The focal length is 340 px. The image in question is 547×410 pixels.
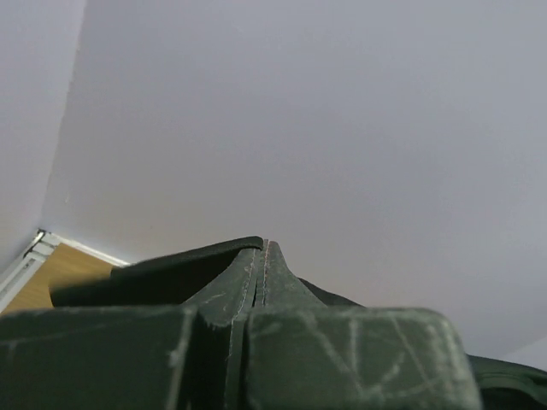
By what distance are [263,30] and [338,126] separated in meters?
0.18

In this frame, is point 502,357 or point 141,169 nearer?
point 141,169

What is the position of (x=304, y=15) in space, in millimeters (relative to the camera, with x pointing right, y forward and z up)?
(39, 452, 265)

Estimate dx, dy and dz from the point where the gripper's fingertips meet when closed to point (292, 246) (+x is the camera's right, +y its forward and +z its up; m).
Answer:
(0.042, 0.564, -0.062)

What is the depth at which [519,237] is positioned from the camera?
656mm

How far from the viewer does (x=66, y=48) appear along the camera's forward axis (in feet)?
1.53

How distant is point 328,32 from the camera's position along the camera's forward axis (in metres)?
0.46

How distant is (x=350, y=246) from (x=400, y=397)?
0.69 meters

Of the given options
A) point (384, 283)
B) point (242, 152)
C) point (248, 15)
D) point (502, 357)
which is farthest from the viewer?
point (502, 357)

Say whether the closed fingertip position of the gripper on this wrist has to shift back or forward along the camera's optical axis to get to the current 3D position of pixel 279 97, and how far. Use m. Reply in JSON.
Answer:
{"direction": "forward", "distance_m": 0.374}

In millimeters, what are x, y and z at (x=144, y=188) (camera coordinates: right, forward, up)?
(-255, 649, 42)

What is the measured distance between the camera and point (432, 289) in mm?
768

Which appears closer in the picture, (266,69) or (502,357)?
(266,69)

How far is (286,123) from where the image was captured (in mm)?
549

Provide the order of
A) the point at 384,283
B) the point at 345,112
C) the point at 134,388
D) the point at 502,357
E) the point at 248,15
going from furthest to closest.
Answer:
the point at 502,357 → the point at 384,283 → the point at 345,112 → the point at 248,15 → the point at 134,388

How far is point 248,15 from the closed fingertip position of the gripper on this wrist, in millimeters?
419

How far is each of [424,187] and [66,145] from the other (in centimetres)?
65.4

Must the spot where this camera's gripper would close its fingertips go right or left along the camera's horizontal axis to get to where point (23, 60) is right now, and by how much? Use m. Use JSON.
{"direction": "left", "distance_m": 0.292}

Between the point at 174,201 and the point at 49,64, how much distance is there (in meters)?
0.30

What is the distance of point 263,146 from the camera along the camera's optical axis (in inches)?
22.73

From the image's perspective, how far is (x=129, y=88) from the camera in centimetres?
53.1

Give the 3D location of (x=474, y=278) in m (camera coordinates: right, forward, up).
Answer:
(0.441, 0.735, -0.151)

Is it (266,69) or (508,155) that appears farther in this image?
(508,155)

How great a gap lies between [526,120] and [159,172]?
622 mm

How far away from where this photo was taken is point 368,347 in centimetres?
3.2

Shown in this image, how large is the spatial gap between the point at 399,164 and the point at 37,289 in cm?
71.5

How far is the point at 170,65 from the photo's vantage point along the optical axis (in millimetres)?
505
